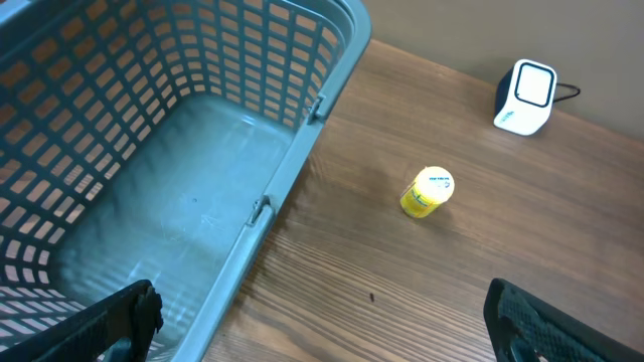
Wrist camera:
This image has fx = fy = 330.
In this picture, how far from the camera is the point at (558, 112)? It's roughly 72.2 cm from the lens.
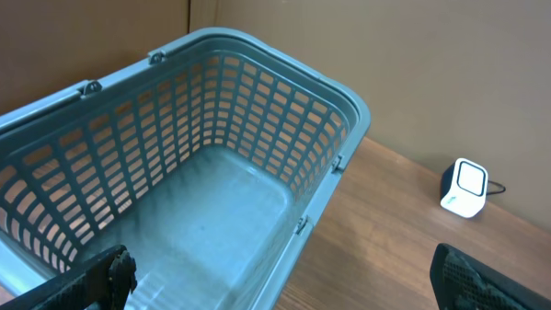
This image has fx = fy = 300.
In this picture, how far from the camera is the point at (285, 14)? It's roughly 77.1 cm from the lens.
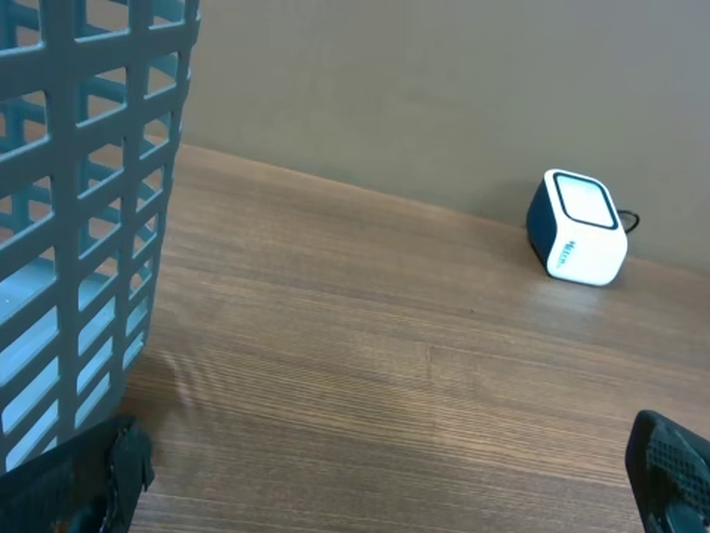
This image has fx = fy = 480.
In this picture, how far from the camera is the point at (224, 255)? It's roughly 42.5 cm from the lens.
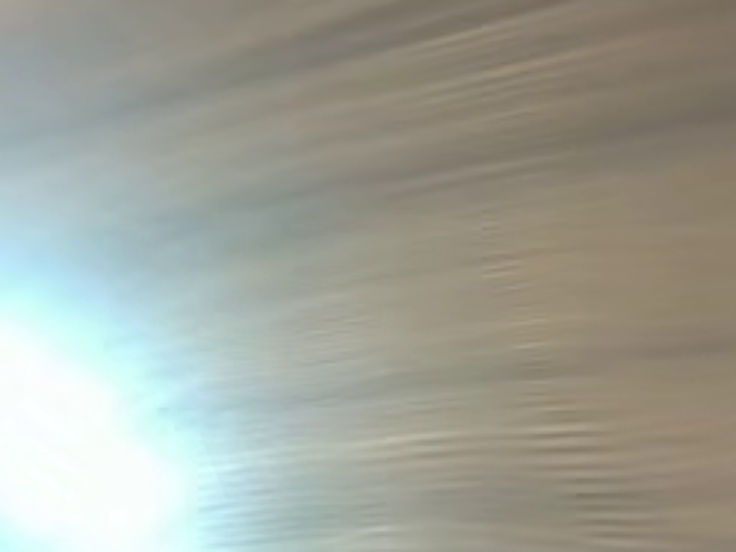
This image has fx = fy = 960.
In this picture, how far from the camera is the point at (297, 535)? It's roughly 27.4 cm from the lens.
